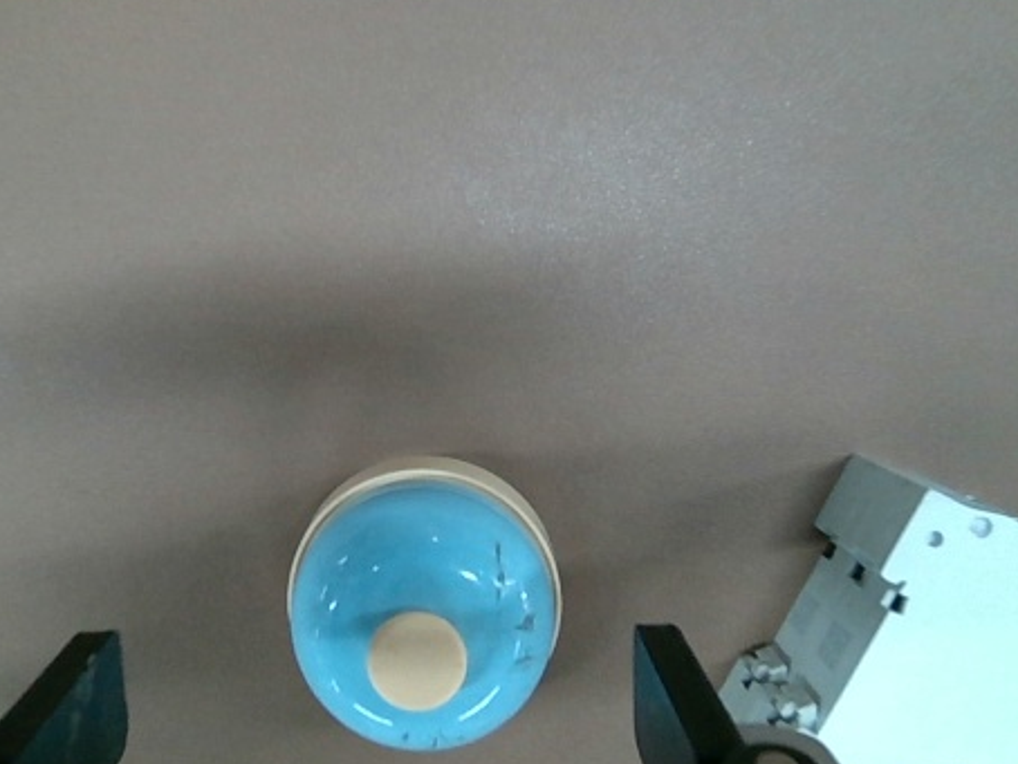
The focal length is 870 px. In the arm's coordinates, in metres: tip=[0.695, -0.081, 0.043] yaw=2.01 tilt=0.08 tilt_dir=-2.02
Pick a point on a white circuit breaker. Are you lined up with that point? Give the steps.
White circuit breaker: pixel (958, 650)
Where the gripper would land: (382, 626)
Offset right in the picture ≈ 0.115 m
Offset up in the picture ≈ -0.007 m
Picture right, in the arm's axes = (cos(yaw), sin(yaw)) = (cos(2.01), sin(2.01)) = (-0.425, 0.905)
Picture up, in the arm's axes = (-sin(yaw), cos(yaw)) = (-0.905, -0.425)
Move = offset right × picture right + offset up × picture up = 0.115 × (-0.425, 0.905) + (-0.007) × (-0.905, -0.425) = (-0.043, 0.107) m
New position = tip + move = (0.695, -0.081) + (-0.043, 0.107) = (0.652, 0.026) m
Length of the move = √((-0.043)² + 0.107²) = 0.115 m
Lined up (within 0.02 m)? 0.115 ≥ 0.02, so no
